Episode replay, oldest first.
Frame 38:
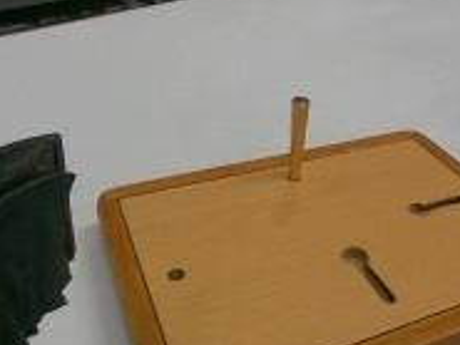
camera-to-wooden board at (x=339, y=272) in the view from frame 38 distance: 0.200 meters.
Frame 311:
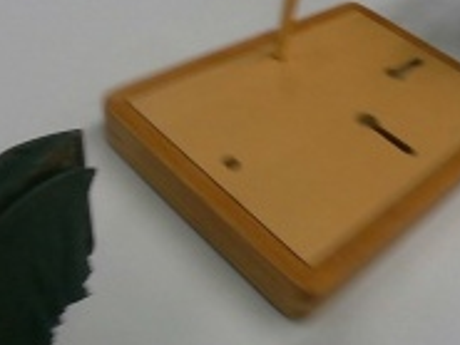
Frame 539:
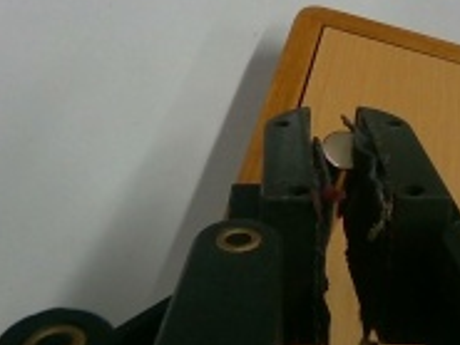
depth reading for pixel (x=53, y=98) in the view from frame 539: 0.151 meters.
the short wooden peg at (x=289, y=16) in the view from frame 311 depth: 0.248 meters.
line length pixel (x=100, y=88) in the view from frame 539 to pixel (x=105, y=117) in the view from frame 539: 0.010 meters.
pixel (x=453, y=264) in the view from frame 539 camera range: 0.064 meters.
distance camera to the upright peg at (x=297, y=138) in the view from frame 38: 0.238 meters.
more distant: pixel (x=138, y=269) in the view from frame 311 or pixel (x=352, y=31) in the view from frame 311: Pixel (x=352, y=31) in the view from frame 311.
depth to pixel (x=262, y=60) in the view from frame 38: 0.421 meters.
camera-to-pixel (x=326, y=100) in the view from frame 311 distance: 0.239 meters.
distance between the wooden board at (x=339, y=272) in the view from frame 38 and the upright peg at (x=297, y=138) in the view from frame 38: 0.066 meters.
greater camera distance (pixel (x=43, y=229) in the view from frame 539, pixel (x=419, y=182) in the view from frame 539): Pixel (x=43, y=229) in the view from frame 539.
